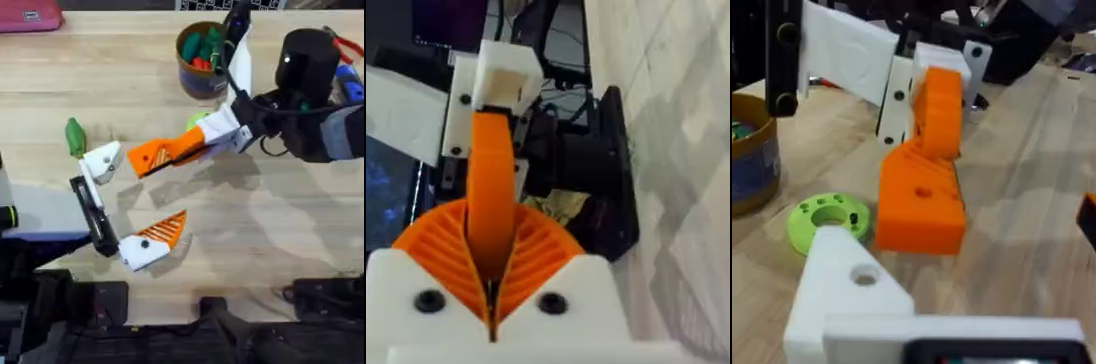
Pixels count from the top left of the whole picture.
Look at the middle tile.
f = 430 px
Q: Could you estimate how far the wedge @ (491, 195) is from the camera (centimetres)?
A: Approx. 16.7 cm
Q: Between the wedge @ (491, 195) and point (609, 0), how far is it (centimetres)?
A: Approx. 51.2 cm
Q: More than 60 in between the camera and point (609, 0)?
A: Nope
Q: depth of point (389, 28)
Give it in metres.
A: Approx. 2.807 m
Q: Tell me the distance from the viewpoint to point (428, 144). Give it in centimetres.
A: Approx. 32.6 cm
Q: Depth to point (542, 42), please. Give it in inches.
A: Approx. 34.0 in
